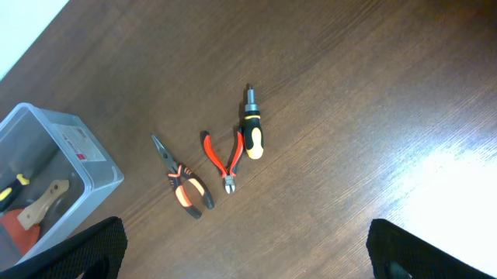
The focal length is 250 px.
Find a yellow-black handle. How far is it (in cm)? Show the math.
Location: (252, 132)
Edge pixels: (253, 111), (253, 159)
Size in pixels = 159 - 111 = 48 px
Physical size ≈ 7.6 cm
Distance = focal length · physical size / size in pixels = 250 · 7.6 / 48 = 39.6 cm
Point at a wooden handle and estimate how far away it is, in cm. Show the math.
Location: (32, 215)
Edge pixels: (22, 224), (67, 181)
Size in pixels = √((67 - 22)² + (224 - 181)²) = 62 px
Physical size ≈ 12.4 cm
Distance = focal length · physical size / size in pixels = 250 · 12.4 / 62 = 50.0 cm
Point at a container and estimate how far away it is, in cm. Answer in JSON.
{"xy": [74, 158], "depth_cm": 37.0}
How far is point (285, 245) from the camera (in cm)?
41.0
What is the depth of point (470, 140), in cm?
35.9
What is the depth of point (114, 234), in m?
0.087
